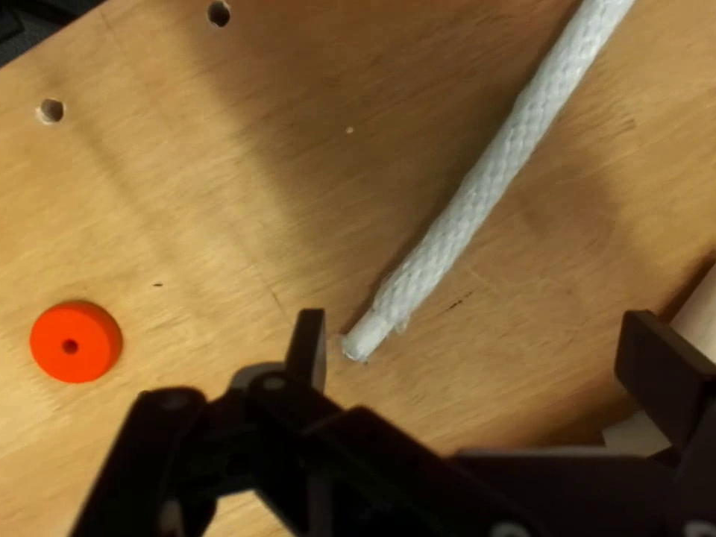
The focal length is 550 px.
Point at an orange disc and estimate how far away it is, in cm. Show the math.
Location: (74, 336)
Edges: (45, 311), (105, 371)
Size in pixels = sqrt((105 - 45)**2 + (371 - 311)**2) = 85 px
Actual size ~ 3.6 cm
Depth = focal length * actual size / size in pixels = 550 * 3.6 / 85 = 23.3 cm
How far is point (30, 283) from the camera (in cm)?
24.6
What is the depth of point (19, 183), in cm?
23.5
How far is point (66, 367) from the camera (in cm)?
24.5
